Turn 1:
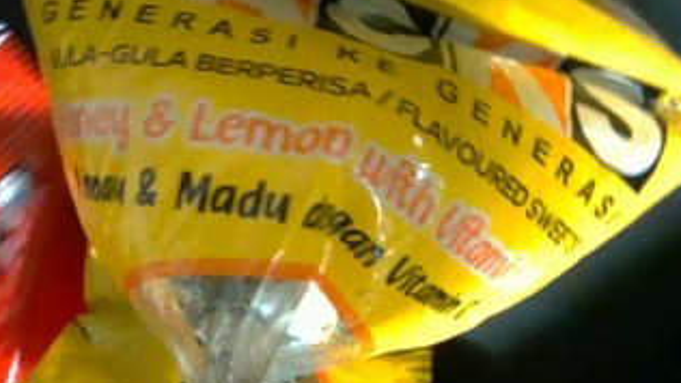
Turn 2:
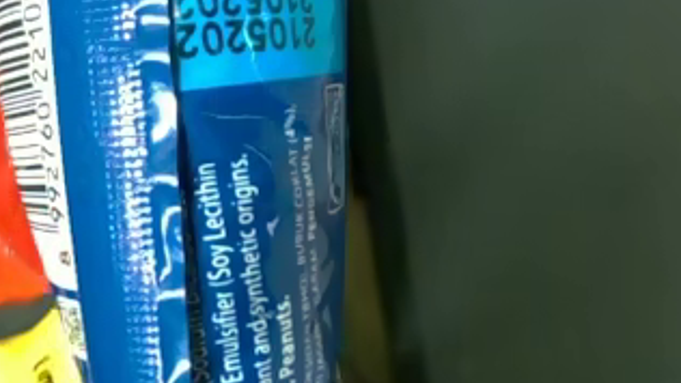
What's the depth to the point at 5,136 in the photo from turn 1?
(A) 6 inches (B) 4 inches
(A) 6 inches
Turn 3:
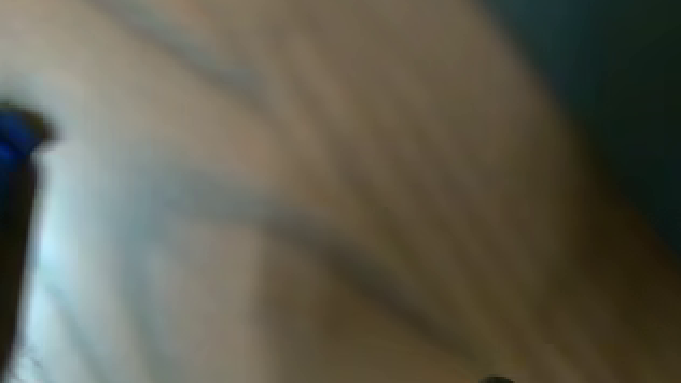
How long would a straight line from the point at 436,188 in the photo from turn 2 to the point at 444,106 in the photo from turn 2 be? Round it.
1 inch
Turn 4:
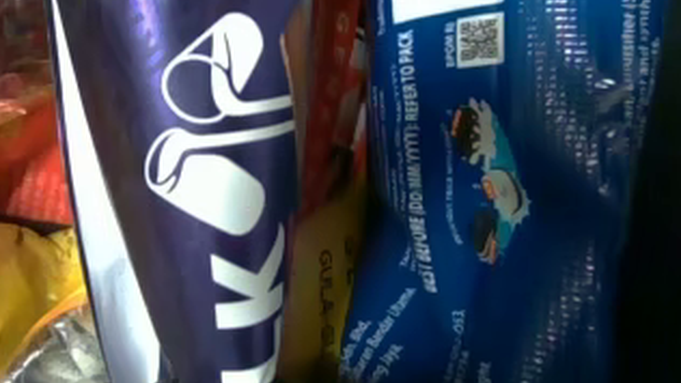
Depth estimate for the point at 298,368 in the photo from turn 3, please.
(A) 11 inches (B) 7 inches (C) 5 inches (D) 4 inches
(B) 7 inches
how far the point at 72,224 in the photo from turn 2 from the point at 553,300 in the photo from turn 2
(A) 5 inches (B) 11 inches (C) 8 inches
(C) 8 inches
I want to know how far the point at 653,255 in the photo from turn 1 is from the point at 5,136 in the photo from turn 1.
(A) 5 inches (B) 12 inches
(A) 5 inches
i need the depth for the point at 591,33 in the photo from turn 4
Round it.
3 inches
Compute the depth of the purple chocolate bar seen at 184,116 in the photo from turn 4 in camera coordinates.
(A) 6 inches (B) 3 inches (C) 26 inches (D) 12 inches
(B) 3 inches
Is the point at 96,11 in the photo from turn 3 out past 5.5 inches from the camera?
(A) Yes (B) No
(A) Yes
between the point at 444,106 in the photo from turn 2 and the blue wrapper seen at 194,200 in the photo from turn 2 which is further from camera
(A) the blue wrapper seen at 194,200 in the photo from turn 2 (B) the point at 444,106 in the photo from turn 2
(B) the point at 444,106 in the photo from turn 2
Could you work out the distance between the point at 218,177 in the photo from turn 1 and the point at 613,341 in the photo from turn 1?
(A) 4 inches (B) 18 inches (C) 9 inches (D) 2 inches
(A) 4 inches
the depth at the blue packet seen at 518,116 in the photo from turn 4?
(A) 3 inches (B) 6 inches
(A) 3 inches
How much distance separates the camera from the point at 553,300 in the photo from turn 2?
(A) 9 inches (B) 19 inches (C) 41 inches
(A) 9 inches
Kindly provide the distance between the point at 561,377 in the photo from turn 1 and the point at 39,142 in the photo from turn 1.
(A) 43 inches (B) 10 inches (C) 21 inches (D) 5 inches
(D) 5 inches
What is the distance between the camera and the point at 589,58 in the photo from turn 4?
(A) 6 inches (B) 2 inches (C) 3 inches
(C) 3 inches
